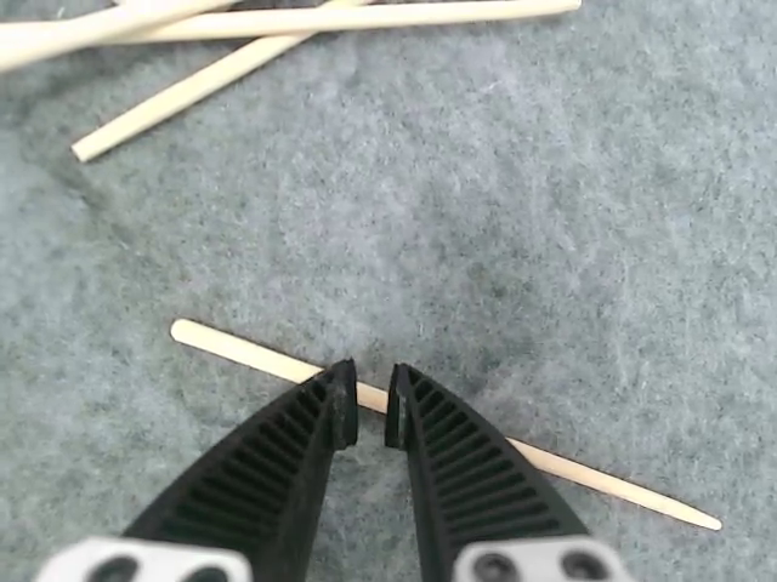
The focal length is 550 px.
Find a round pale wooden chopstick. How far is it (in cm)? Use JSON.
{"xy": [257, 53], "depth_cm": 14.8}
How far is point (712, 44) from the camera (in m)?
0.225
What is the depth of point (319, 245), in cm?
15.1
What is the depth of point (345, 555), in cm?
14.2
